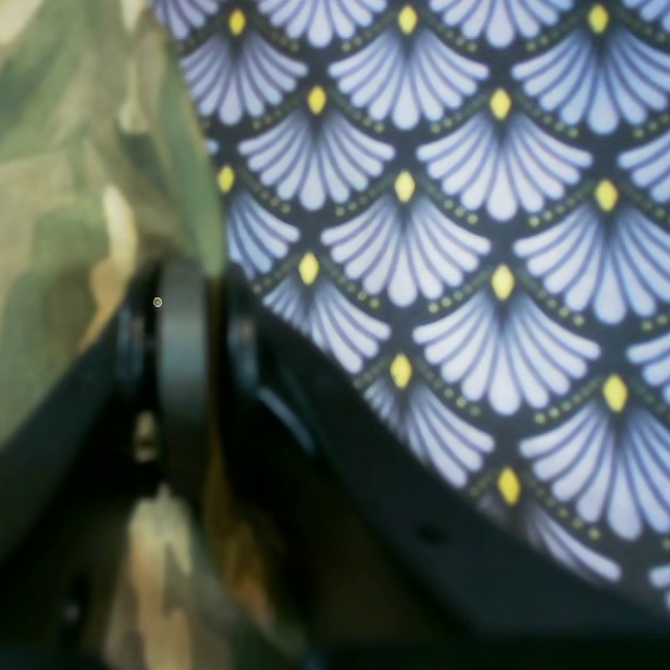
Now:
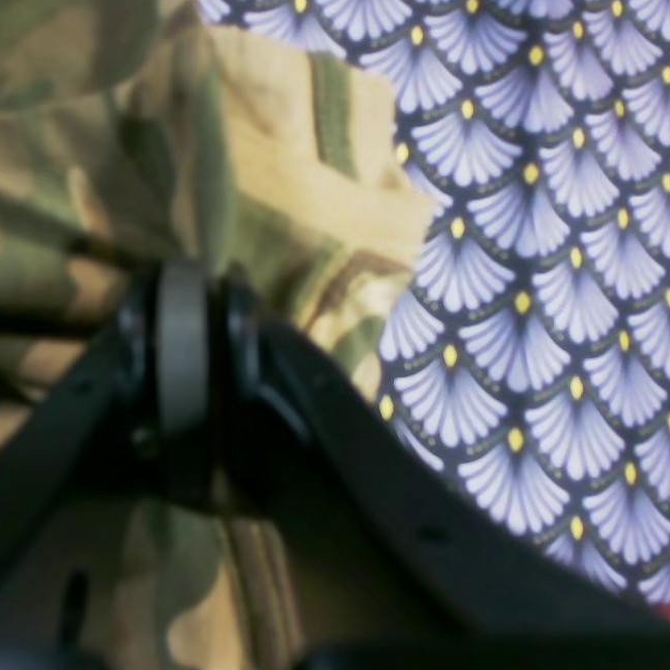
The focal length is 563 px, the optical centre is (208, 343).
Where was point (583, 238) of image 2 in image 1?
out of view
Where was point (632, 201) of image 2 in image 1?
out of view
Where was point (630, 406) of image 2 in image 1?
out of view
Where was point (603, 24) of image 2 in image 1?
out of view
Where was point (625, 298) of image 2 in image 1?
out of view
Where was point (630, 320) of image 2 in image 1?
out of view
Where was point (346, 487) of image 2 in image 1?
on the gripper
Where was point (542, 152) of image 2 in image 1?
out of view
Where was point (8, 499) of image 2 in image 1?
on the gripper
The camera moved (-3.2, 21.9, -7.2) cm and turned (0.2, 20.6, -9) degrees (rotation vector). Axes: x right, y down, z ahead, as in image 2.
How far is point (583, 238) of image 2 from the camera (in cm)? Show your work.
Same point in image 1: out of view, so can't triangulate
Depth ≈ 17.5 cm
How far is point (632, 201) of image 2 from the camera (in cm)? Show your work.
Same point in image 1: out of view, so can't triangulate
Depth ≈ 18.2 cm
